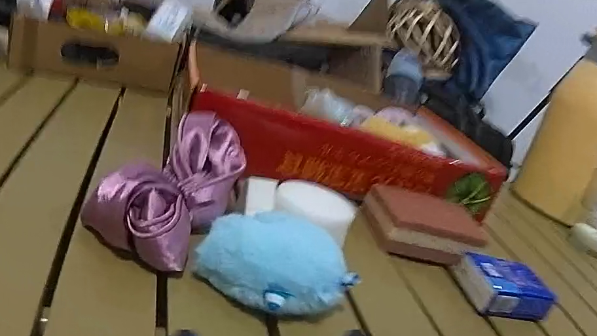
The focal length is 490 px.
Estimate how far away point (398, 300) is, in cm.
32.4
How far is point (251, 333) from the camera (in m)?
0.251
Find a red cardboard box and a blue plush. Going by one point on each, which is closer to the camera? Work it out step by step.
Red cardboard box: at (270, 119), depth ≈ 39.3 cm
Blue plush: at (281, 264), depth ≈ 26.1 cm
Compare the depths: 26.1 < 39.3
Closer to the camera: blue plush
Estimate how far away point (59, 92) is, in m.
0.487
